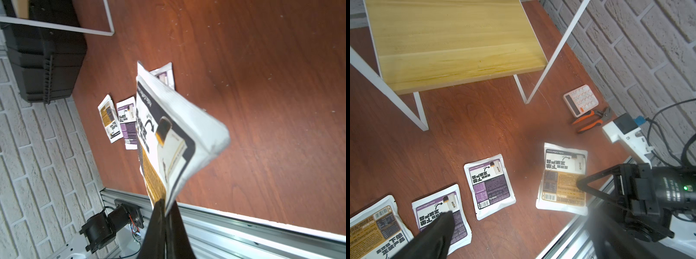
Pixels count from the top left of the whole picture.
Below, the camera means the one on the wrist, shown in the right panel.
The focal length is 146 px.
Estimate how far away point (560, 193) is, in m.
0.270
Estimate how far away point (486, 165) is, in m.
0.371
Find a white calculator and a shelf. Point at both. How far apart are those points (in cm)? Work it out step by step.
White calculator: at (581, 101), depth ≈ 51.3 cm
Shelf: at (453, 44), depth ≈ 25.9 cm
Offset across the image ≈ 33.2 cm
Depth offset = 51.3 - 25.9 = 25.4 cm
Distance = √(offset across the image² + depth offset²) = √(33.2² + 25.4²) = 41.8 cm
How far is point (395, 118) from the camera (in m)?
0.346
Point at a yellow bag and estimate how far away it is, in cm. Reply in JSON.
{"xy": [371, 228], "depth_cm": 27.4}
